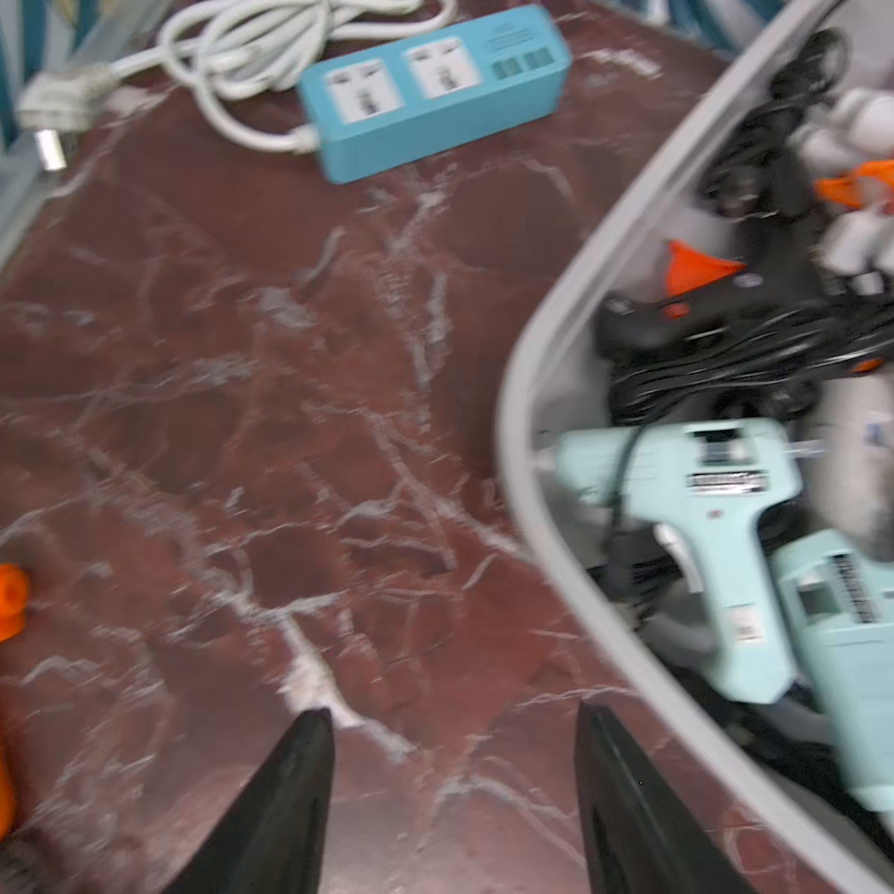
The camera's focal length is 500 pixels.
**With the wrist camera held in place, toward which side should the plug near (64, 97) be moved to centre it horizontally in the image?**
right

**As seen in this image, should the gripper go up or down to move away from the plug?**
down

